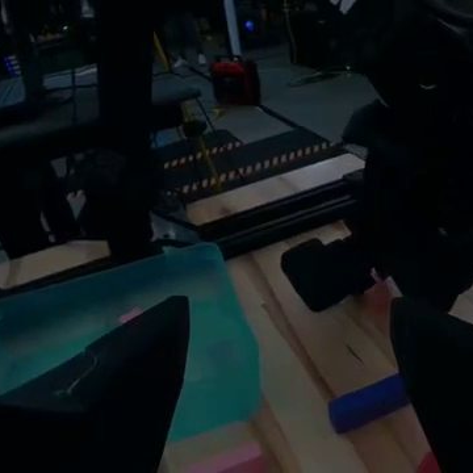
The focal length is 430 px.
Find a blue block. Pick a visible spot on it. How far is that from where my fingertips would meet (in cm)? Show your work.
Where the fingertips would meet: at (293, 311), depth ~ 10.9 cm
Blue block: at (377, 400), depth ~ 32.8 cm
Forward = object depth - fingertip depth = 32.8 - 10.9 = 21.9 cm
Right of the fingertips ~ 8.6 cm
Down from the fingertips ~ 10.6 cm
Distance = sqrt(forward**2 + right**2 + down**2) = sqrt(21.9**2 + 8.6**2 + 10.6**2) = 25.8 cm
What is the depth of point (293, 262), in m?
0.395
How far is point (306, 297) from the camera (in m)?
0.379
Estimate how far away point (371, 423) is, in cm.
33.4
